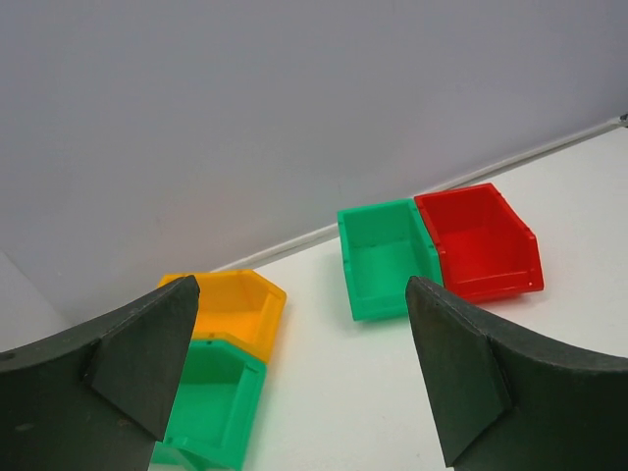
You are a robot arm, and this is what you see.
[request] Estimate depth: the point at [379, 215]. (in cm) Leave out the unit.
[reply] 60.1
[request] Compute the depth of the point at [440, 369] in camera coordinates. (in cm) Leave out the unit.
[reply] 11.1
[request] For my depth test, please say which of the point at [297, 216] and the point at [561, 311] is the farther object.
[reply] point at [297, 216]
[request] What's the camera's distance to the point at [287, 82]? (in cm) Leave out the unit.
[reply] 56.4
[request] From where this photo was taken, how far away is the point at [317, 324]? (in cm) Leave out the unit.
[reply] 53.7
